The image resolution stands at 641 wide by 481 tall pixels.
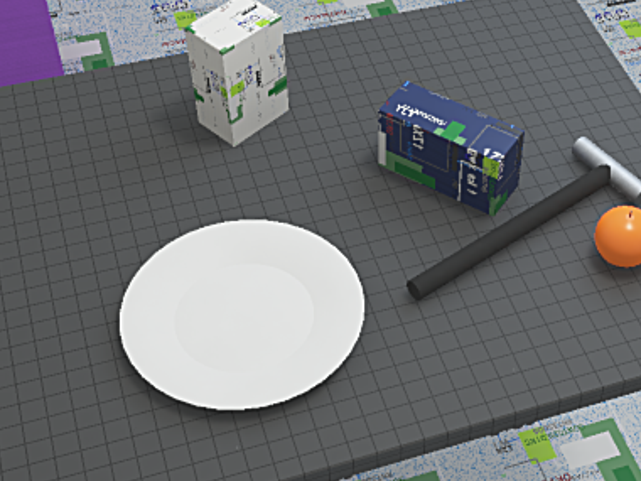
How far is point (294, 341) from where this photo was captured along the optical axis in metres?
1.298

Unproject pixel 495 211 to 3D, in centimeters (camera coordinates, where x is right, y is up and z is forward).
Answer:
(20.4, 3.4, 140.6)

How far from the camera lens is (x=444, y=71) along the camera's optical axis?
158.8 centimetres

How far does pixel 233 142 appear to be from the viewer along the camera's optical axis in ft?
4.919

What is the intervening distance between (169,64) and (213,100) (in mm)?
164

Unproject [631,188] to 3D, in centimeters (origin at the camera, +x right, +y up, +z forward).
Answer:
(36.7, 6.2, 140.2)

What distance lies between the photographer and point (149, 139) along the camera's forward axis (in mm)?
1519

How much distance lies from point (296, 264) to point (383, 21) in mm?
456

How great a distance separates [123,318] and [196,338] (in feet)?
0.258

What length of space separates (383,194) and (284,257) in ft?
0.503

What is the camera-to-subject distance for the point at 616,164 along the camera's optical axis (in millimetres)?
1425

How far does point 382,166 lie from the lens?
1.472 meters

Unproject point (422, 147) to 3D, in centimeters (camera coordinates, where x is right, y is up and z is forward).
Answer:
(11.8, 10.8, 140.5)

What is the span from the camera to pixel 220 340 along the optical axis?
130.4 cm

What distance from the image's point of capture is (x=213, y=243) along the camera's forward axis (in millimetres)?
1383

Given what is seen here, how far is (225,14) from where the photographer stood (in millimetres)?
1440
